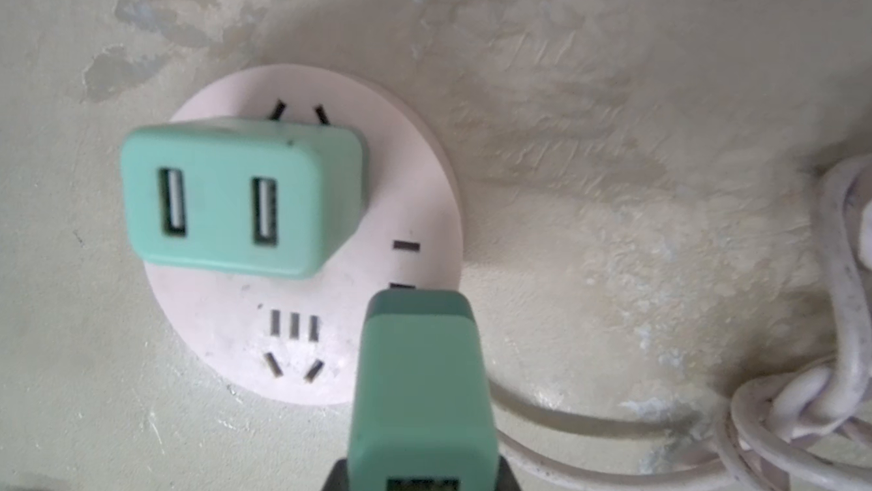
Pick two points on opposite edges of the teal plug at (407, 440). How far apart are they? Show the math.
Real size: about 2.5 cm
Edges: (350, 439), (497, 444)
Size in pixels = sqrt((497 - 350)^2 + (444 - 439)^2) = 147 px
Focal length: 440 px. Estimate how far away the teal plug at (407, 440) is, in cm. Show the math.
Distance from the camera = focal length * real size / size in pixels = 440 * 2.5 / 147 = 7.5 cm
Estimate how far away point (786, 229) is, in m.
0.148
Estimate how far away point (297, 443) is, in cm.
18.9
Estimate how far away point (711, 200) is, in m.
0.147
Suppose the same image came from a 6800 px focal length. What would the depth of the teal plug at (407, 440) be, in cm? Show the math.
Distance from the camera = focal length * real size / size in pixels = 6800 * 2.5 / 147 = 115.6 cm
